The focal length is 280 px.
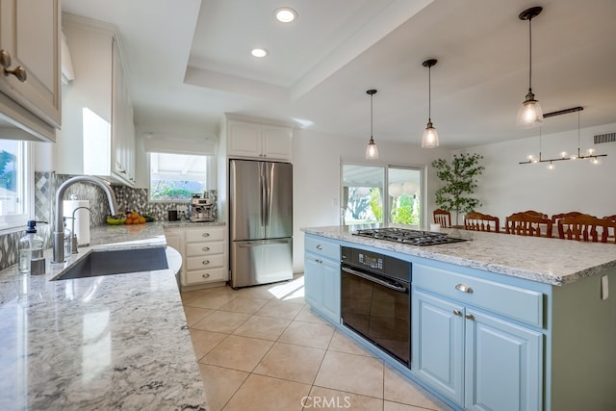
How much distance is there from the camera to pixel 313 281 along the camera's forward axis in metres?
2.81

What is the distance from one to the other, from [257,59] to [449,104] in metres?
2.27

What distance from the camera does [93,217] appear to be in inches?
113

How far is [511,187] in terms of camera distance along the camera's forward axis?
525cm

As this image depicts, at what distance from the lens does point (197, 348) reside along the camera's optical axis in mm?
2207

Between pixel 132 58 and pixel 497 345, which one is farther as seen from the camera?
pixel 132 58

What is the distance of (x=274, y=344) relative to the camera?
2.29 metres

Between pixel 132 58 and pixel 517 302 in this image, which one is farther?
pixel 132 58

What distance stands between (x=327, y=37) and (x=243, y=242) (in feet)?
8.35

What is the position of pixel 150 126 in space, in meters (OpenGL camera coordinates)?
(-2.25, 1.13, -3.98)

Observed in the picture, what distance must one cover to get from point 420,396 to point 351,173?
3695mm

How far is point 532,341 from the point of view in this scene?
1.17m

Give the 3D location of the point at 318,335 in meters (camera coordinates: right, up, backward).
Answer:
(0.09, -1.14, -2.43)

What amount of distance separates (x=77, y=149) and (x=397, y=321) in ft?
7.93

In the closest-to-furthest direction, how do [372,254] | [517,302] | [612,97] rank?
1. [517,302]
2. [372,254]
3. [612,97]

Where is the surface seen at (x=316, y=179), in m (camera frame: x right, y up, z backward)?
(0.13, 0.42, -4.50)

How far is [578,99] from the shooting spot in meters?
3.15

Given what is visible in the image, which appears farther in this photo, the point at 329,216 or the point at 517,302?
the point at 329,216

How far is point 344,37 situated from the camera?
7.22ft

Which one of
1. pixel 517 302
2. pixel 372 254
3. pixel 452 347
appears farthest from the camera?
pixel 372 254

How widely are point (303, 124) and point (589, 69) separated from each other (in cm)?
304

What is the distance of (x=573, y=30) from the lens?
1.84 meters

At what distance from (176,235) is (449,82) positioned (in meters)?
3.46
